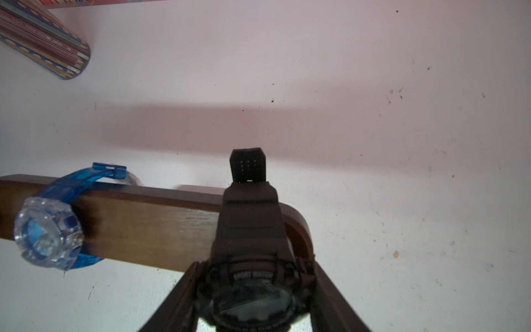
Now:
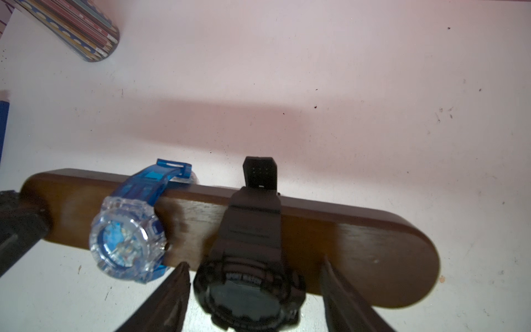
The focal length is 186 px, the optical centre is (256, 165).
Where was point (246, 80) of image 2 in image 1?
[207, 82]
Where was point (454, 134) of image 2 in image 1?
[404, 114]
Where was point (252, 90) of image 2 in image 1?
[213, 91]
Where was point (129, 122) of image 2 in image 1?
[102, 133]
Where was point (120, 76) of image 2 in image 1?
[93, 90]
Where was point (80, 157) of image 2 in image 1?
[60, 169]
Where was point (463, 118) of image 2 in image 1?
[412, 98]
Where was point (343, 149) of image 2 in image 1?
[300, 139]
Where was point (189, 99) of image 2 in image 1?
[156, 105]
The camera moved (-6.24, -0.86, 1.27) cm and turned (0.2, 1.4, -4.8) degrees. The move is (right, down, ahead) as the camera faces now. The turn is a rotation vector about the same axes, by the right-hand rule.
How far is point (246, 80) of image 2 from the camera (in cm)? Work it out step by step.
In image 1: (207, 82)
Lens distortion: small, but non-square pixels can throw off triangulation
Estimated depth ≈ 29.7 cm
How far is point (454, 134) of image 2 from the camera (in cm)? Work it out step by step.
In image 1: (404, 114)
Lens distortion: small
With the camera's turn undone = (404, 114) rotated by (-0.2, -1.4, 4.8) degrees = (400, 128)
Disparity in x = 400 - 454 = -54 px
Pixels from centre = 400 - 256 = 144 px
Depth = (focal length · move right - pixels from centre · move ahead) / disparity = (186 · (-6.24) - 144 · 1.27) / (-54) = (-1160.64 - 182.88) / (-54) = -1343.52 / (-54) = 24.9 cm
